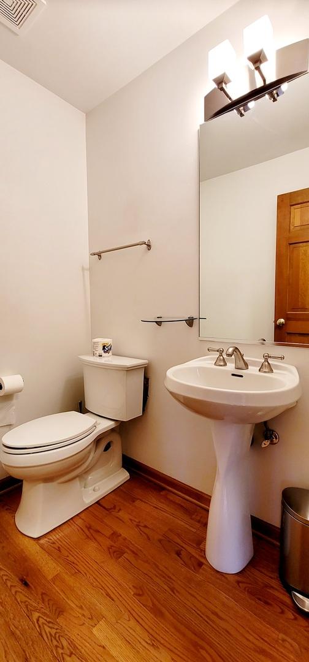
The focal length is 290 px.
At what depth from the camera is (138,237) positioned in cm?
167

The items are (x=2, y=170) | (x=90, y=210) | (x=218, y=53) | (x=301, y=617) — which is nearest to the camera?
(x=301, y=617)

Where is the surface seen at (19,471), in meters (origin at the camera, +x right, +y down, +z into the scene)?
(-0.58, 0.60, 1.23)

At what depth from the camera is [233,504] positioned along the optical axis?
1113mm

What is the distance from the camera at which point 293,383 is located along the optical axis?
3.27 feet

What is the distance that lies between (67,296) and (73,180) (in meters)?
0.76

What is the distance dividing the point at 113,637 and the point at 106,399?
0.93 m

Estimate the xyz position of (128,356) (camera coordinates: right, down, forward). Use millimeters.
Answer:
(-163, 159, 1784)

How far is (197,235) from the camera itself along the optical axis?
4.65ft

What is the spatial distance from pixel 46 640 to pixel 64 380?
1198 millimetres

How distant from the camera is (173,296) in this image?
5.02 ft

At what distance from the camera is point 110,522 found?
1.39 metres

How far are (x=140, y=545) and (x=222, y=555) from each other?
36 centimetres

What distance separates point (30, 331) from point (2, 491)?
0.89 meters

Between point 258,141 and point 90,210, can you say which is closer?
point 258,141

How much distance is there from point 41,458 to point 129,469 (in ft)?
2.46

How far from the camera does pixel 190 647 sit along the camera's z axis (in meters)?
0.87

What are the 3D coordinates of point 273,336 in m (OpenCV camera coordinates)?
(0.50, 0.02, 1.21)

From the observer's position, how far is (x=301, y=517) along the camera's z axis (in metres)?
0.99

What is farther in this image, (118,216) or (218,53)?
(118,216)

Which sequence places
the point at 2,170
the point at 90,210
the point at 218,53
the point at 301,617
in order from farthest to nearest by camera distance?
the point at 90,210 → the point at 2,170 → the point at 218,53 → the point at 301,617

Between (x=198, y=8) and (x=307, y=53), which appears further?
(x=198, y=8)

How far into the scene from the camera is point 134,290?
1.72m
